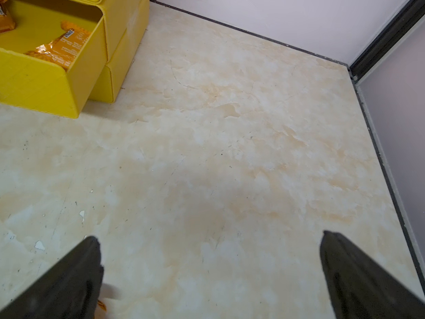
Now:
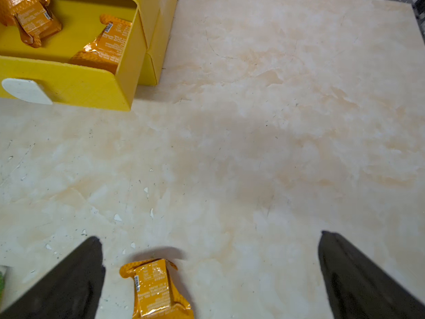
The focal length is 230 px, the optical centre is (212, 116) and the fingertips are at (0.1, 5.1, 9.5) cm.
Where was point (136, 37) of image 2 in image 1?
[96, 44]
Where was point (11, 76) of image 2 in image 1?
out of view
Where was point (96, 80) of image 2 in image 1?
[43, 75]
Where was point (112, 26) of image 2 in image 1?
[73, 33]
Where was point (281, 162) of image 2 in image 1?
[233, 191]
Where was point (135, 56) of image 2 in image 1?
[93, 64]
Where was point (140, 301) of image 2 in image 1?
out of view
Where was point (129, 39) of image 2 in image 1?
[87, 43]
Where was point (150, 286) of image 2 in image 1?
out of view
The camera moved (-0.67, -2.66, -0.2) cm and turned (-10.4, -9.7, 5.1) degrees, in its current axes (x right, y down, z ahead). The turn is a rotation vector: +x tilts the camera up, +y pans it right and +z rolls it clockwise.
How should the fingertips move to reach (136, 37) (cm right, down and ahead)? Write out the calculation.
In image 1: (96, 44)
Lens distortion: small
Corrected for the turn = (96, 44) rotated by (10.4, 9.7, -5.1) degrees = (128, 11)
Disparity in y = 11 - 37 = -26 px
Pixels from centre = 11 - 116 = -105 px
Depth = (focal length · move down - pixels from centre · move ahead) / disparity = (230 · (-2.66) - (-105) · (-0.2)) / (-26) = (-611.8 - 21) / (-26) = -632.8 / (-26) = 24.3 cm
Right of the camera ≈ -8.0 cm
Down from the camera ≈ -7.7 cm
From the fingertips = (right, down, depth) - fingertips = (-8.0, -7.7, 24.3) - (0.1, 5.1, 9.5) = (-8.1, -12.8, 14.8) cm
Between the fingers? no
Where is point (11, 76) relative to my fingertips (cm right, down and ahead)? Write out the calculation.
In image 1: out of view, so can't triangulate
Depth by eye ≈ 21.7 cm
Right of the camera ≈ -19.0 cm
Down from the camera ≈ -3.5 cm
From the fingertips = (right, down, depth) - fingertips = (-19.0, -3.5, 21.7) - (0.1, 5.1, 9.5) = (-19.1, -8.6, 12.2) cm
Between the fingers? no
